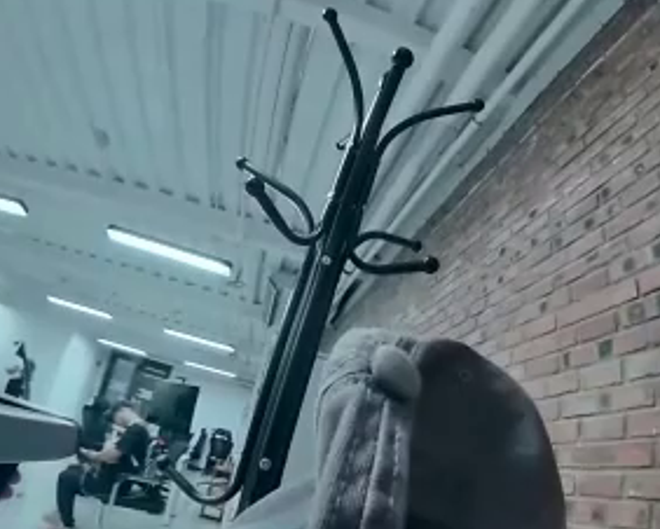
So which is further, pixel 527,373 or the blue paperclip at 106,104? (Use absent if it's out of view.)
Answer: absent
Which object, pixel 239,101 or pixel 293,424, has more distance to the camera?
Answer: pixel 239,101
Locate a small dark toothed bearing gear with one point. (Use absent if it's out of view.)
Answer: absent
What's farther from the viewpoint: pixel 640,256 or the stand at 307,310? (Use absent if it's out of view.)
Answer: pixel 640,256
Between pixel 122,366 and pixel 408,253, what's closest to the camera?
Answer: pixel 408,253
